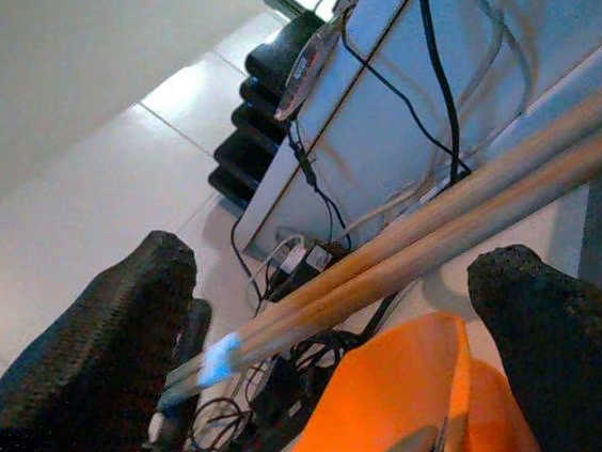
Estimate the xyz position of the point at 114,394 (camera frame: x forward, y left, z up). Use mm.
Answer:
(64, 28, -25)

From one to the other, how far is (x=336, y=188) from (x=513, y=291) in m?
0.55

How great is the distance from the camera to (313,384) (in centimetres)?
52.0

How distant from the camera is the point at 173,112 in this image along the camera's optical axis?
1009 mm

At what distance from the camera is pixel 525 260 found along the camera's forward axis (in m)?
0.09

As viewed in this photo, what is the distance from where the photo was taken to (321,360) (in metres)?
0.58

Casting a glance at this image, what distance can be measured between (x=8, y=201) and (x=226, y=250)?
41.9cm

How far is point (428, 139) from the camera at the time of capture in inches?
18.76

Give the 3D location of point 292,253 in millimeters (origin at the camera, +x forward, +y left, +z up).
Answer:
(694, 13, -44)

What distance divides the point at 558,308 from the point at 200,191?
908 millimetres

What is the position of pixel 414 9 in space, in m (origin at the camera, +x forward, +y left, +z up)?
(0.383, -0.103, 0.197)

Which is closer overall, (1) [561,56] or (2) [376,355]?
(2) [376,355]

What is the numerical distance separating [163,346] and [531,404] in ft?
0.23

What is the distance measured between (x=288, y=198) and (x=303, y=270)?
0.13 metres

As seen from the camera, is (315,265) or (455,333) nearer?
(455,333)

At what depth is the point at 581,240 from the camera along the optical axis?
28.3cm

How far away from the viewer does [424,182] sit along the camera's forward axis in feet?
1.71

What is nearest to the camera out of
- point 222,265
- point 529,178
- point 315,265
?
point 529,178

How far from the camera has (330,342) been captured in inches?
22.46

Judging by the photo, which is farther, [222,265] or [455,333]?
[222,265]

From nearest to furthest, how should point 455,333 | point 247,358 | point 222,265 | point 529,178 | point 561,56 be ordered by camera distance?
point 529,178 → point 247,358 → point 455,333 → point 561,56 → point 222,265

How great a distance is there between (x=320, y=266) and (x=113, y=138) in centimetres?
57.0

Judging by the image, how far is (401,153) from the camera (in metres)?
0.51
